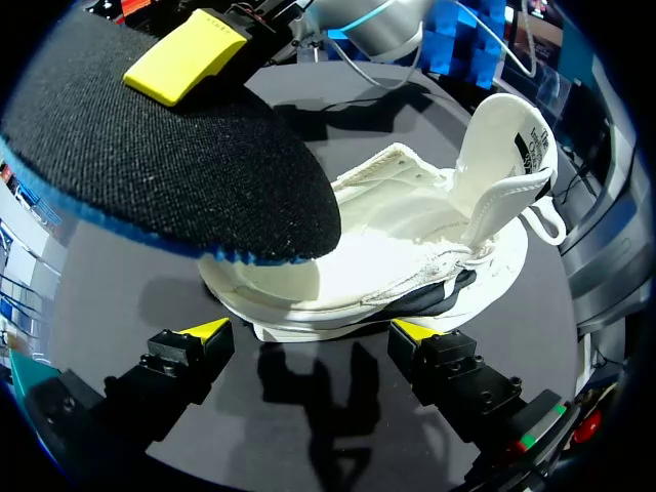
Estimate depth: the spot at (323, 223). Use m. Use a full sentence.
Seen from the camera, the spot at (323, 223) lies at a depth of 0.080m.

Could you check if the spot at (484, 235) is closer to the camera than 0.04m? Write 1 for yes and 0 for no.
0

Looking at this photo, is the spot at (254, 397) or the insole @ (173, 174) farther from where the picture was taken? Use a full sentence.
As for the spot at (254, 397) and the insole @ (173, 174), the farther away is the spot at (254, 397).

Say the depth of the spot at (482, 338). Use m. Tell me briefly.
The spot at (482, 338) lies at roughly 0.154m from the camera.

Given 0.2m, is the spot at (451, 250) nearer the camera than that? Write 1 for yes and 0 for no.
1

Which is further off, the spot at (498, 173) or the spot at (366, 96)? Use a full sentence.
Seen from the camera, of the spot at (498, 173) and the spot at (366, 96) the further one is the spot at (366, 96).

